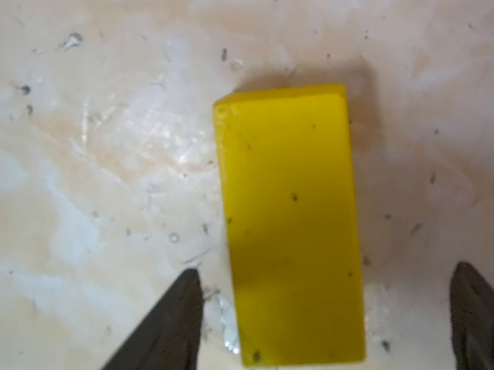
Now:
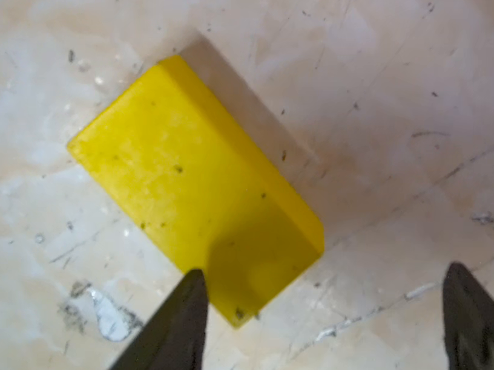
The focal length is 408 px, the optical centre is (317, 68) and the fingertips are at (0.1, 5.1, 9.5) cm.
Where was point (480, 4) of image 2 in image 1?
out of view
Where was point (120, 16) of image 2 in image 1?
[277, 17]
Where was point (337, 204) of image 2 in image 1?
[487, 236]
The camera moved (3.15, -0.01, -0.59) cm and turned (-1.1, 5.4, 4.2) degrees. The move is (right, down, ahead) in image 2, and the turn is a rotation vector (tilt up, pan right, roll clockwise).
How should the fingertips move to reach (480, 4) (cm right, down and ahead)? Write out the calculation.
Same point in image 1: out of view, so can't triangulate
Estimated depth ≈ 11.5 cm
Right of the camera = (x − centre x) × depth / focal length = (480 − 317) × 11.5 / 408 = 4.6 cm
Down from the camera = (y − centre y) × depth / focal length = (4 − 68) × 11.5 / 408 = -1.8 cm
From the fingertips = (right, down, depth) − fingertips = (4.6, -1.8, 11.5) − (0.1, 5.1, 9.5) = (4.5, -6.9, 2.0) cm
Between the fingers? no
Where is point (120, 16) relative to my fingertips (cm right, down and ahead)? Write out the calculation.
Same point in image 1: (277, 17)
Lens distortion: small
With the camera's turn undone = (277, 17) rotated by (1.1, -5.4, -4.2) degrees = (234, 13)
Parallax in x = 234 − 120 = 114 px
Pixels from centre = 234 − 317 = -83 px
Depth = (focal length × move right − pixels from centre × move ahead) / parallax = (408 × 3.15 − (-83) × (-0.59)) / 114 = (1285.2 − 48.97) / 114 = 1236.23 / 114 = 10.8 cm
Right of the camera = (x − centre x) × depth / focal length = (120 − 317) × 10.8 / 408 = -5.2 cm
Down from the camera = (y − centre y) × depth / focal length = (16 − 68) × 10.8 / 408 = -1.4 cm
From the fingertips = (right, down, depth) − fingertips = (-5.2, -1.4, 10.8) − (0.1, 5.1, 9.5) = (-5.3, -6.5, 1.3) cm
Between the fingers? no
